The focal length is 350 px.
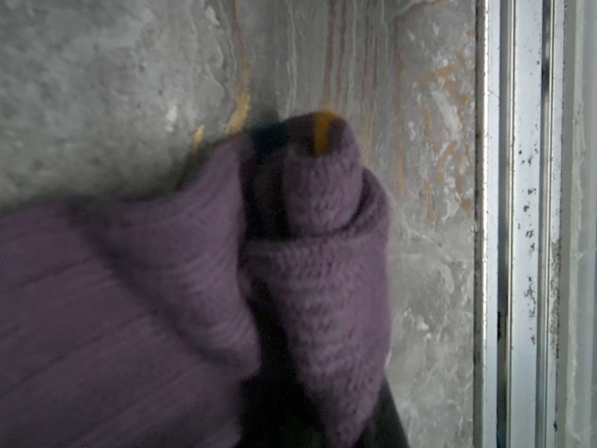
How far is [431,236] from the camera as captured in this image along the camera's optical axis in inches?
4.70

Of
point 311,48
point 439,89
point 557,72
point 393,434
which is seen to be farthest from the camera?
point 557,72

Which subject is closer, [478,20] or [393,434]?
[393,434]

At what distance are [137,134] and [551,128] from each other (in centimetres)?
16.1

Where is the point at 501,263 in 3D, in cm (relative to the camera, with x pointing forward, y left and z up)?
(13.9, -8.5, -1.5)

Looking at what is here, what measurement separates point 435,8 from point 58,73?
105 mm

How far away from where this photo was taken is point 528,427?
0.160 metres

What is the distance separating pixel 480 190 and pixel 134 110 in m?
0.117

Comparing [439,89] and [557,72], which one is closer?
[439,89]

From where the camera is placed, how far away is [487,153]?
4.91 inches

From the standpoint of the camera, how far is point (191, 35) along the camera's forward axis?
78 mm

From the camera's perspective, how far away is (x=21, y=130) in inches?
2.76

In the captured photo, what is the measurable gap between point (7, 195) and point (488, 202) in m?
0.138

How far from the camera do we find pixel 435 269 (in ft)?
0.402

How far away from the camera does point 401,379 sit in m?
0.122

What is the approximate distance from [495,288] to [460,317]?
2.1cm

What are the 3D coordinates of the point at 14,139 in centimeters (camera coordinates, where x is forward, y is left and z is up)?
(7.0, 5.1, 1.5)

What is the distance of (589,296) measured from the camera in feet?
0.545

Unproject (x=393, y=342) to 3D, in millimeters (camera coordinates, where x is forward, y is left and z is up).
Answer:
(118, -32, -36)

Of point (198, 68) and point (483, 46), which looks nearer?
point (198, 68)

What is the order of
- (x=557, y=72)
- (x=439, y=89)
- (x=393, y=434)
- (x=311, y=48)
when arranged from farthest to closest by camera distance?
1. (x=557, y=72)
2. (x=439, y=89)
3. (x=311, y=48)
4. (x=393, y=434)

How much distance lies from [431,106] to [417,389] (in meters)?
0.093

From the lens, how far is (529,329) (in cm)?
15.1
